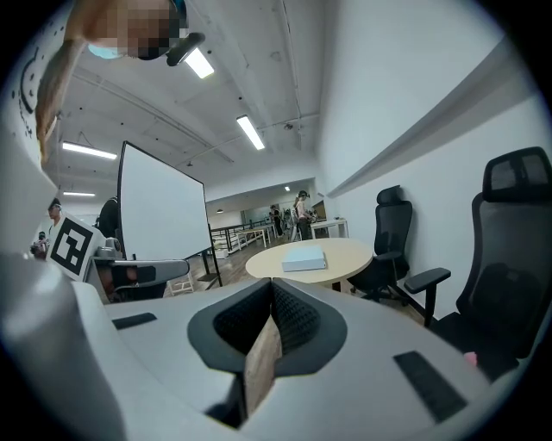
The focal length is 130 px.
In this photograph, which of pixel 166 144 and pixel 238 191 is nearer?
pixel 166 144

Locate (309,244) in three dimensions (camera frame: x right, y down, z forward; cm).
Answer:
(41.1, 30.6, 129.3)

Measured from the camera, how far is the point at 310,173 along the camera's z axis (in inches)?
152.31

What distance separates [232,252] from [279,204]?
2.825m

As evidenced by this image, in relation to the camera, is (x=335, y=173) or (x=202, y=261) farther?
(x=202, y=261)

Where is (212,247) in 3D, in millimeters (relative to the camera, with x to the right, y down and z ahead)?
(-776, 449, 1650)

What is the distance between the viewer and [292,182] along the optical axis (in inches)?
160.00

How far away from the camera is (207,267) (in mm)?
2624

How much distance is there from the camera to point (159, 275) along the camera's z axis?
0.127m

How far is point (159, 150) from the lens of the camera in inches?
117.88

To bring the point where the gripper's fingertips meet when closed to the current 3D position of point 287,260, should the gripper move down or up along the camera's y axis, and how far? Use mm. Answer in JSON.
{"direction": "down", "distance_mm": 218}

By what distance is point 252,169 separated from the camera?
4333 mm

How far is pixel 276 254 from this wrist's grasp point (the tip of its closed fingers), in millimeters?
1073

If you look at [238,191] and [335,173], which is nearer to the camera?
[335,173]

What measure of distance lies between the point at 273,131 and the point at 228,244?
4.014 meters

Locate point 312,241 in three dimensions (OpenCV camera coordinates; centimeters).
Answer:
(47.8, 29.9, 137.9)

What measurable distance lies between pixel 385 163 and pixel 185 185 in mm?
2132

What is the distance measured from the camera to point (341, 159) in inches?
71.77

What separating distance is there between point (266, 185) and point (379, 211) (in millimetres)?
3434

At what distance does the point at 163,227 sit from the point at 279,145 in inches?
153.52

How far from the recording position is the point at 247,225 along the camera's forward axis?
5.432 metres

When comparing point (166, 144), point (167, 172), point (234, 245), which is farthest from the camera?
point (234, 245)

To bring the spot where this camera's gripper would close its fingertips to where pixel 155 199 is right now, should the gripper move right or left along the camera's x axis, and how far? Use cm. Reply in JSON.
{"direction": "left", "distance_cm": 90.0}

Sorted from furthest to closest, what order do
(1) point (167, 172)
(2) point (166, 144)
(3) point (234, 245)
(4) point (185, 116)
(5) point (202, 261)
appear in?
(3) point (234, 245), (5) point (202, 261), (2) point (166, 144), (4) point (185, 116), (1) point (167, 172)

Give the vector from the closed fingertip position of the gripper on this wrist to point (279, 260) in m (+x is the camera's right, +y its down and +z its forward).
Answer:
(0.078, 0.297, 0.846)

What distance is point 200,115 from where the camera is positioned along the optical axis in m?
2.209

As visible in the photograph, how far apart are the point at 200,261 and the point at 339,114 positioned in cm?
519.5
